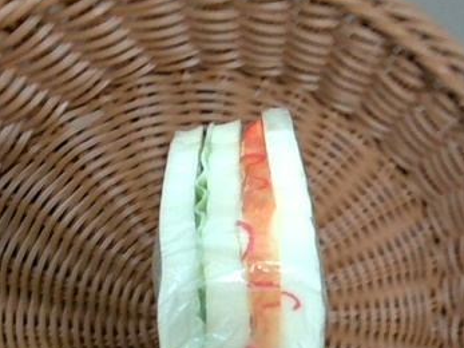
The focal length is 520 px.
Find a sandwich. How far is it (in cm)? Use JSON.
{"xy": [242, 307], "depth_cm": 13.8}
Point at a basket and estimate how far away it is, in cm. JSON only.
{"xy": [8, 265], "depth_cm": 22.5}
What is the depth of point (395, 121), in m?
0.223
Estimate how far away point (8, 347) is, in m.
0.228
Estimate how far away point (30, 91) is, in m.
0.206
